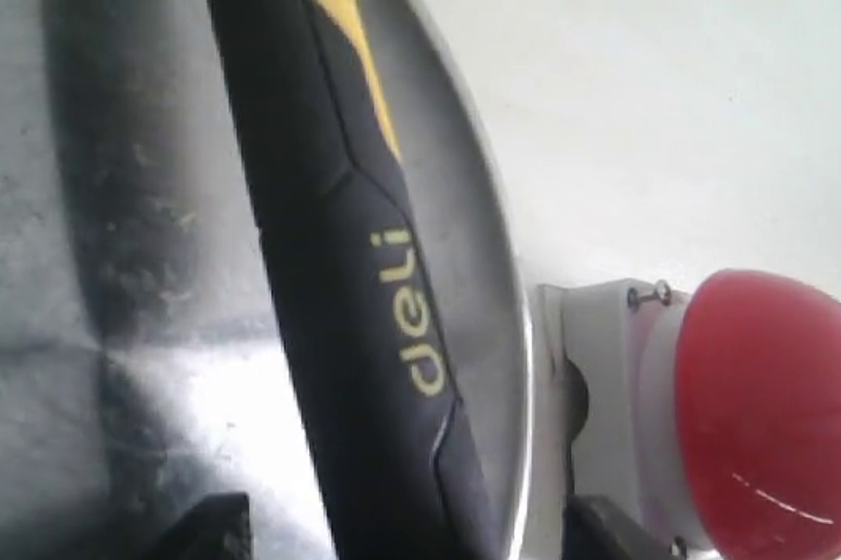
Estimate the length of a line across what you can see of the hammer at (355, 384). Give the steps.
Actual size: about 2.0 cm
Edge pixels: (299, 399), (449, 360)
Size in the image = sqrt((449 - 299)^2 + (399 - 360)^2) = 155 px
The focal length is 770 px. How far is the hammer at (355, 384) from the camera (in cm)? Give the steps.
Depth = focal length * actual size / size in the image = 770 * 2.0 / 155 = 9.9 cm
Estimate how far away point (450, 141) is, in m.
0.176
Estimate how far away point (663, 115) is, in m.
0.294
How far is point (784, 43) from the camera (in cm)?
40.8
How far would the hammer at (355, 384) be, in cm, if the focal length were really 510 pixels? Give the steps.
Depth = focal length * actual size / size in the image = 510 * 2.0 / 155 = 6.6 cm
